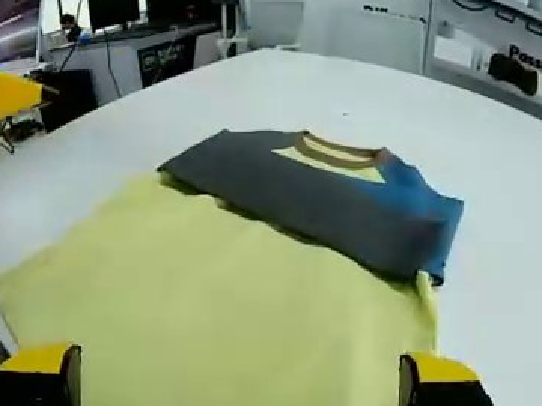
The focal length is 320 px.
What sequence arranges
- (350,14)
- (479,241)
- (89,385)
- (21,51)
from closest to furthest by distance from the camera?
(89,385)
(479,241)
(21,51)
(350,14)

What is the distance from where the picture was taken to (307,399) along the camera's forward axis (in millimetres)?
172

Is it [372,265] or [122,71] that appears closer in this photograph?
[372,265]

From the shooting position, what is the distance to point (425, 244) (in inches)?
10.67

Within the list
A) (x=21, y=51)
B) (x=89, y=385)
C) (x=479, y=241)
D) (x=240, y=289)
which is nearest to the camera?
(x=89, y=385)

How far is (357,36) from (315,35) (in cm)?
133.7

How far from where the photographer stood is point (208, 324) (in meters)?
0.217

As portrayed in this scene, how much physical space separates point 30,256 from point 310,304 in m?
0.276

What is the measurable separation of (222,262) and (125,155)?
0.841 feet

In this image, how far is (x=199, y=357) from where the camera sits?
19.4 centimetres

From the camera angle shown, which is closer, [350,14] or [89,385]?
[89,385]

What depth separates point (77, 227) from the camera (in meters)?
0.289

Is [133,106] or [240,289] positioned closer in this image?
[240,289]

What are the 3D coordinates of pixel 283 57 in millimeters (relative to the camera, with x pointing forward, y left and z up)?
(1003, -55, 492)

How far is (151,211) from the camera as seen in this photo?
0.314 m

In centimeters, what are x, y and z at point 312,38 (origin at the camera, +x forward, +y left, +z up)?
(241.5, -38.4, 138.2)

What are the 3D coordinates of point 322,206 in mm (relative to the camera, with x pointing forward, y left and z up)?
(325, -54, -4)

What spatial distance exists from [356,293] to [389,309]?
0.030 meters

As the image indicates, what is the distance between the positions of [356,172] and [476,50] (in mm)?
1943

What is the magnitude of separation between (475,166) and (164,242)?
0.472 m

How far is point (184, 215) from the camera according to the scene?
0.312 m

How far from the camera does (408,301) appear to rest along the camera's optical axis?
0.777ft

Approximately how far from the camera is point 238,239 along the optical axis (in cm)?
29.0
